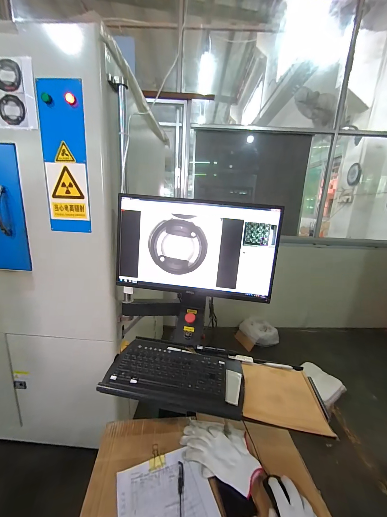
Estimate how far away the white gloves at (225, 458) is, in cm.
57.7
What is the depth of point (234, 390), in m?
0.57
